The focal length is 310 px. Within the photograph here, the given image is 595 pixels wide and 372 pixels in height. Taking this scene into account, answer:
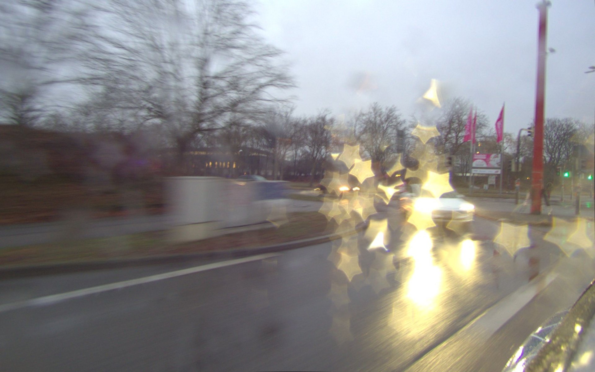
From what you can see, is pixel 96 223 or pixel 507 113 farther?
pixel 507 113

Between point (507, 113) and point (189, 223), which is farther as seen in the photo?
point (507, 113)

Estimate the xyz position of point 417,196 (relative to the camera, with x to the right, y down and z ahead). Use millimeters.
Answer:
(4867, 532, 12110)

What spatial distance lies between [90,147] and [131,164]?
150 cm

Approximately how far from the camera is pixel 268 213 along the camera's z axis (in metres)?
8.39

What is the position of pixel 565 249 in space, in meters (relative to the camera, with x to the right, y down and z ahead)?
(6.22, 1.47, 7.04)

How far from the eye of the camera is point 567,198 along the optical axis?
29.9 meters

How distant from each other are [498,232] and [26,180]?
15045mm

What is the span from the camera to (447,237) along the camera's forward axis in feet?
34.6

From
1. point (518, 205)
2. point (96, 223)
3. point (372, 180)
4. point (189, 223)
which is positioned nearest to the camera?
point (189, 223)

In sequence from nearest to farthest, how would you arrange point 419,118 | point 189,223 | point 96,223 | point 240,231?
point 189,223
point 240,231
point 96,223
point 419,118

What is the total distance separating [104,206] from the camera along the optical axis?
10050mm

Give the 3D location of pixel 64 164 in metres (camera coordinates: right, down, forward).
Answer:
(-8.46, -0.65, 11.37)

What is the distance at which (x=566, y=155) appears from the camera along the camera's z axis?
58241 mm

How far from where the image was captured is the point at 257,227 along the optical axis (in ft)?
26.6

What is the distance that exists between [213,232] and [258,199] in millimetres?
1623

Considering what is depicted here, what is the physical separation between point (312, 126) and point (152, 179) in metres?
30.8

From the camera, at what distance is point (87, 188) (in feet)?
35.5

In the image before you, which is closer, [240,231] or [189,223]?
[189,223]

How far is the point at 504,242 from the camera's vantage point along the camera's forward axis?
793 cm

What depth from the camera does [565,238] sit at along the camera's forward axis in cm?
847

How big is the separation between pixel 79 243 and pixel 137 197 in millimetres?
5141

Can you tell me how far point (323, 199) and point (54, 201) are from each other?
14828mm
